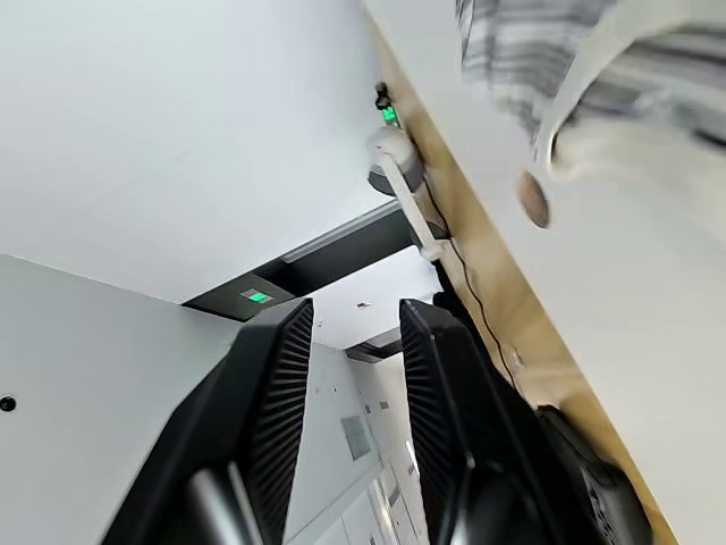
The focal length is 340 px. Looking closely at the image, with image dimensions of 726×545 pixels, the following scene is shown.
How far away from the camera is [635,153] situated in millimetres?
146

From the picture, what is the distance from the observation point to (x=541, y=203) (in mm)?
250

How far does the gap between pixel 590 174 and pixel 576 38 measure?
65mm

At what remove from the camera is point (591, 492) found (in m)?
0.370

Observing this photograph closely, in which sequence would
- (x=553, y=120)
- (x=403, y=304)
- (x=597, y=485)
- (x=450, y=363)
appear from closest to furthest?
(x=450, y=363) < (x=403, y=304) < (x=553, y=120) < (x=597, y=485)

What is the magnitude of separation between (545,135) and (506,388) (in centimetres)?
19.5

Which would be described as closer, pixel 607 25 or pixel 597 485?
pixel 607 25

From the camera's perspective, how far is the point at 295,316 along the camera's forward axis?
0.079 m

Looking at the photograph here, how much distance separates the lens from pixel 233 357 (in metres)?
0.065

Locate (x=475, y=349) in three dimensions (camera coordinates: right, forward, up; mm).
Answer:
(22, 68, -11)

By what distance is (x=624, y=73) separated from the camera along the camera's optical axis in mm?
130

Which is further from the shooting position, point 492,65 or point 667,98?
point 492,65

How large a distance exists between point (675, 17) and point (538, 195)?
0.498 feet

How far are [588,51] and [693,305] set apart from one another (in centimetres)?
12.0

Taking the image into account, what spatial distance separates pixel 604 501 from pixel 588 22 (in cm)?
41.0

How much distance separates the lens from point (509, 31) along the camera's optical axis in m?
0.189

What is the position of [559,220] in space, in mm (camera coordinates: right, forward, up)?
(132, 234, 49)

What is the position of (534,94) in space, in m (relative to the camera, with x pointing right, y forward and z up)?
(0.096, 0.195, 0.112)

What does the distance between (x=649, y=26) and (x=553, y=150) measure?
9.5cm

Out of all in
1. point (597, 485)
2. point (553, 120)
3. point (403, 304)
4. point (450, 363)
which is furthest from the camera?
point (597, 485)

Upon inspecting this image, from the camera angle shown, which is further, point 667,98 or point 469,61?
point 469,61

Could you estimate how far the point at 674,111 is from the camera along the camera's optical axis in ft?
0.387

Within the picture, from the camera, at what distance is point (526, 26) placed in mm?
172
